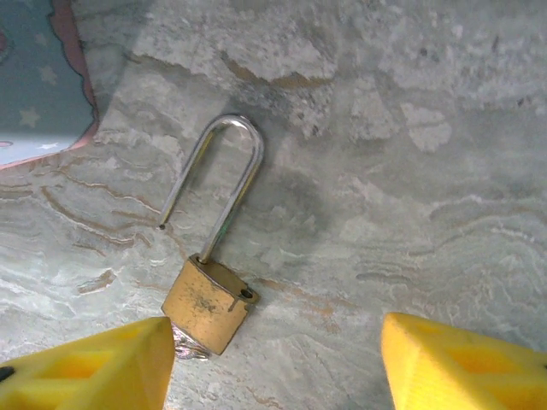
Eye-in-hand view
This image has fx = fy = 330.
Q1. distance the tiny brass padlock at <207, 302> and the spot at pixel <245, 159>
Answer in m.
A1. 0.053

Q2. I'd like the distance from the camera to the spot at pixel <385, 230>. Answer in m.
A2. 0.110

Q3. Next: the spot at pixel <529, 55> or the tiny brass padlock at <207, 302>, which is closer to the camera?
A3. spot at pixel <529, 55>

